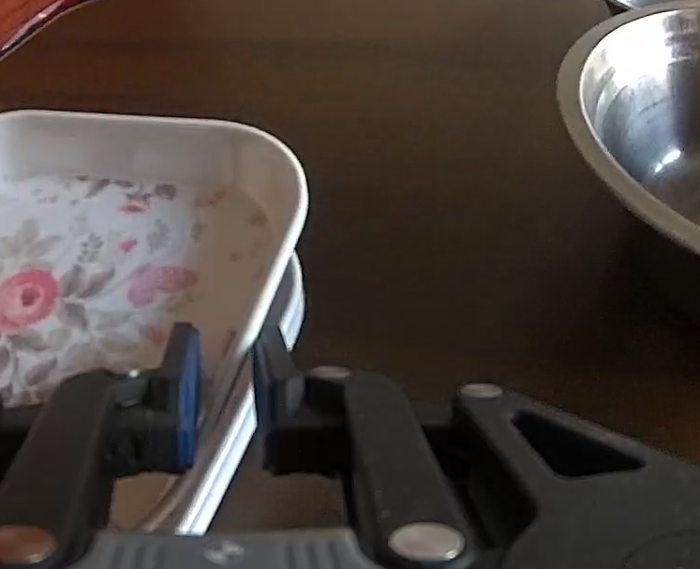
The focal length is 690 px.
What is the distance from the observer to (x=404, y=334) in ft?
0.736

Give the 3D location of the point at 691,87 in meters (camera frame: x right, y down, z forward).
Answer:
(0.141, -0.073, 0.250)

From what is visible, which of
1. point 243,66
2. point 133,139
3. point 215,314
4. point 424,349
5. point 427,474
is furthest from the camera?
point 243,66

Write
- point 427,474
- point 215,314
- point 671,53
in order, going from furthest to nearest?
point 671,53 > point 215,314 > point 427,474

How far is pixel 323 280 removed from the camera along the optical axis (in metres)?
0.245

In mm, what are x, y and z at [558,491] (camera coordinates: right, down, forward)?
(22, 22, 69)

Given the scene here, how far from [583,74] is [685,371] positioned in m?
0.102

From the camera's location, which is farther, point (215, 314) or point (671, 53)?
point (671, 53)

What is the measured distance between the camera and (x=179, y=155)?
187 mm

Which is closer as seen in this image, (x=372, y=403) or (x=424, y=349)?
(x=372, y=403)

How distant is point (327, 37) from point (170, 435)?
335 mm

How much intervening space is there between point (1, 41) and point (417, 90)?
90.3cm

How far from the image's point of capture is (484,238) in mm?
252

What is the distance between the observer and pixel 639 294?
0.223 meters

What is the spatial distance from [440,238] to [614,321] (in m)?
0.072

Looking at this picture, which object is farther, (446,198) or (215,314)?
(446,198)

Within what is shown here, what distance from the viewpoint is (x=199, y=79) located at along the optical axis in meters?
0.371

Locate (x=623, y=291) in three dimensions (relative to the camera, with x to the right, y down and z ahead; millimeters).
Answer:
(94, 5, 226)

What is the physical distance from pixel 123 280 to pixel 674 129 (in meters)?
0.216

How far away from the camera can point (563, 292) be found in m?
0.229

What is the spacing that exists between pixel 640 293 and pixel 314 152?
15.4 cm

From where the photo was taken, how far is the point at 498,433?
0.085 m

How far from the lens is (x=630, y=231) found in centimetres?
24.4
